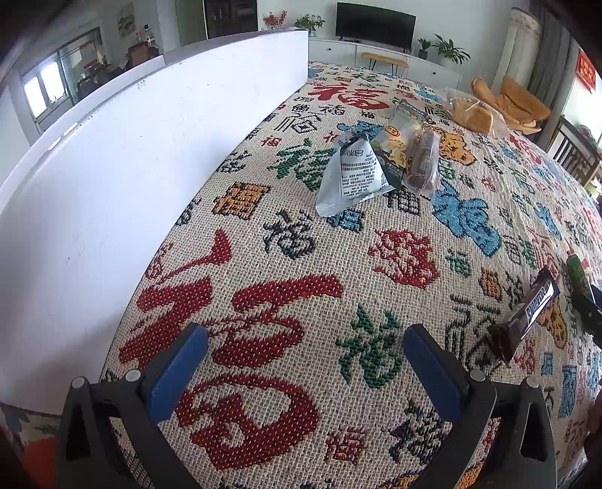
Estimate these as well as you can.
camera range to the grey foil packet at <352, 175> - 13.1cm
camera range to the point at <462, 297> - 12.0cm
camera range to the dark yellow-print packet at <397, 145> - 18.0cm
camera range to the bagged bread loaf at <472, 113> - 22.9cm
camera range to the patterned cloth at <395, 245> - 13.9cm
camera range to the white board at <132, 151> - 8.7cm
